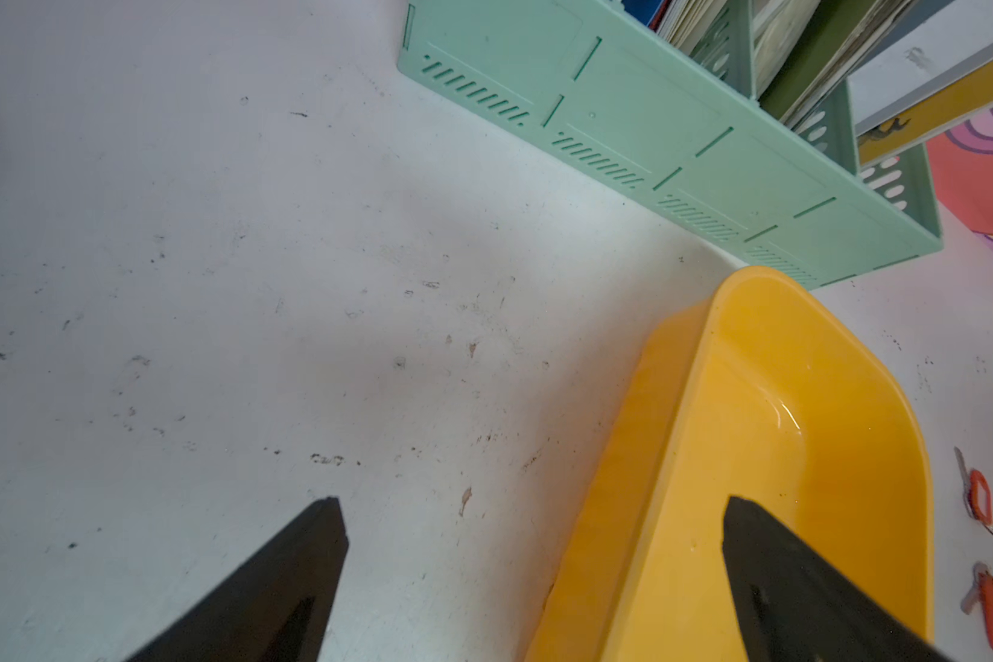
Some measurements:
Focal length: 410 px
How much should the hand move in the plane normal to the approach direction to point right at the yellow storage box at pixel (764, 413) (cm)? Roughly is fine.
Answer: 15 cm right, then 10 cm down.
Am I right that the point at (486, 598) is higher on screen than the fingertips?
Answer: No.
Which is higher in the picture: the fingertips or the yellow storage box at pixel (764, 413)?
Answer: The yellow storage box at pixel (764, 413).
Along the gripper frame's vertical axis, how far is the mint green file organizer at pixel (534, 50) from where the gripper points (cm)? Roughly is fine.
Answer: 10 cm up.
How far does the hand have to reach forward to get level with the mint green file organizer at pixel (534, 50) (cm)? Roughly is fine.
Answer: 16 cm.
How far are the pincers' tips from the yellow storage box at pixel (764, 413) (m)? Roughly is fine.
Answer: About 0.23 m.
